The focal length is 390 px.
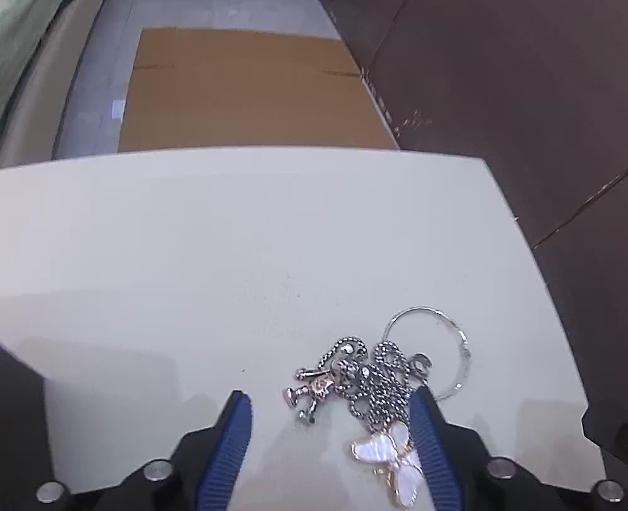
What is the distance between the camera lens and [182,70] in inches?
36.99

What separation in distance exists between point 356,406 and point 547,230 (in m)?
0.587

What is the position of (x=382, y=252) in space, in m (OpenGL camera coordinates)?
(0.039, 0.002, -0.219)

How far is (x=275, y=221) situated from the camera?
21.0 cm

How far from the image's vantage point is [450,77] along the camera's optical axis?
0.788 m

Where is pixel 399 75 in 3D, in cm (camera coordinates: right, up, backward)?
(22.6, 49.8, -96.7)

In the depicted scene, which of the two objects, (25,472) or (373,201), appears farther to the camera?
(373,201)

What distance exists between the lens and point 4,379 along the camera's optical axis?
93mm

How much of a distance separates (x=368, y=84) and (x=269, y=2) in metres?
0.616

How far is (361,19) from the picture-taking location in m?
1.114

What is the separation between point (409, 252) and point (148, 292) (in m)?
0.147

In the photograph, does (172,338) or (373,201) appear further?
(373,201)

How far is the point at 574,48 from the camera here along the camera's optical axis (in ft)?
1.574

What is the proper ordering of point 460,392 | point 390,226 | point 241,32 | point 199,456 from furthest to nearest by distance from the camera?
point 241,32 > point 390,226 > point 460,392 > point 199,456

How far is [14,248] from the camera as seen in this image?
0.157 metres

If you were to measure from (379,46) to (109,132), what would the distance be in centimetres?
78.9

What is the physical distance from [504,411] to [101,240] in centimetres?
23.8

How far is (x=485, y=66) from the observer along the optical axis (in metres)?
0.683

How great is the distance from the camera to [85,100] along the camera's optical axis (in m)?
0.805

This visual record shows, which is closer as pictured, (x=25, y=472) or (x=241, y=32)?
(x=25, y=472)

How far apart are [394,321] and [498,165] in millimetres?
628

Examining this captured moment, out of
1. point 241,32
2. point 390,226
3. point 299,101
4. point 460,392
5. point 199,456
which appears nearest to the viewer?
point 199,456

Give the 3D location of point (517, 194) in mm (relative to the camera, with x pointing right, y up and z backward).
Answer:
(379, 123, -651)
